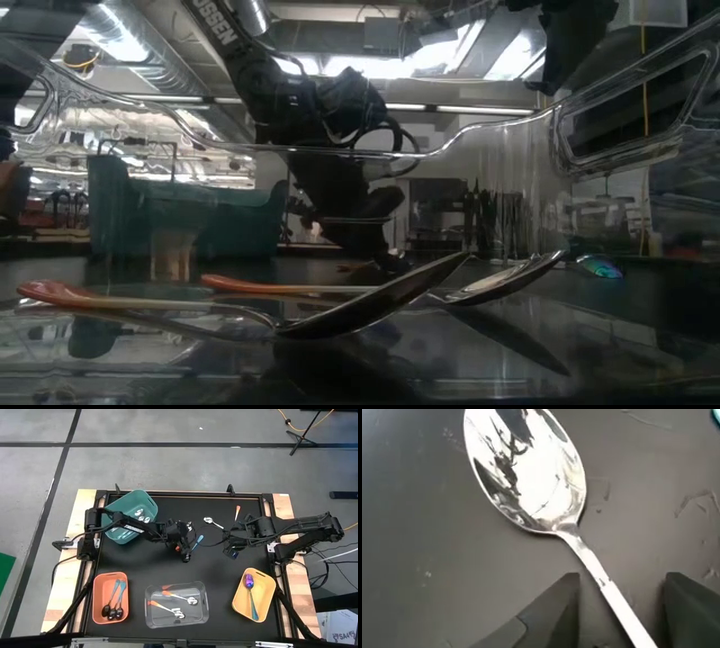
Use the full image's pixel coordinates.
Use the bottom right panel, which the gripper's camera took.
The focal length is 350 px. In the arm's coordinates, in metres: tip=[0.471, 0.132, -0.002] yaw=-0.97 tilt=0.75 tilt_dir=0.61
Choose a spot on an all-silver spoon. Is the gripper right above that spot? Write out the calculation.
All-silver spoon: pixel (528, 457)
Spot straight below the gripper: (621, 586)
Gap right in the picture ~ -0.029 m
Gap up in the picture ~ 0.038 m
Picture right, in the arm's axes = (cos(yaw), sin(yaw)) = (cos(-0.97), sin(-0.97)) = (0.565, -0.825)
Picture up, in the arm's axes = (-sin(yaw), cos(yaw)) = (0.825, 0.565)
Move = gap right * picture right + gap up * picture up = -0.029 * (0.565, -0.825) + 0.038 * (0.825, 0.565) = (0.015, 0.045) m
Target = tip + move = (0.471, 0.132) + (0.015, 0.045) = (0.486, 0.177) m
Distance to move = sqrt(0.015**2 + 0.045**2) = 0.047 m
Lined up (within 0.02 m)? 0.047 >= 0.02, so no
